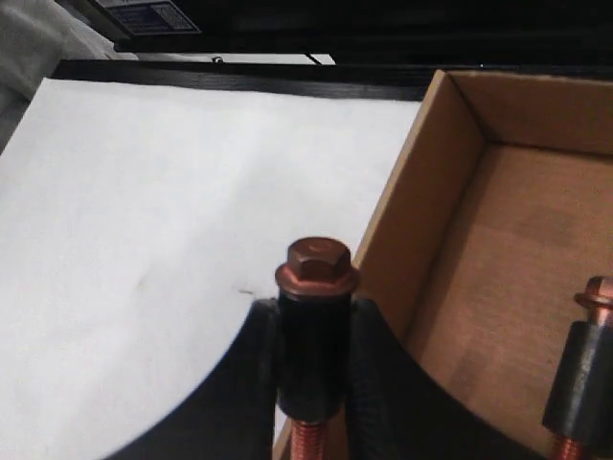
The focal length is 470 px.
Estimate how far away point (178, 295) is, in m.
0.26
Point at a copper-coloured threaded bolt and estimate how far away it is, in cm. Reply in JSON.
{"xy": [307, 435], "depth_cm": 11.6}
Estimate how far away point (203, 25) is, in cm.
41.1
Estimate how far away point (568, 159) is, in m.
0.19
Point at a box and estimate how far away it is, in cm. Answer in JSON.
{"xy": [490, 227], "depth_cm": 19.1}
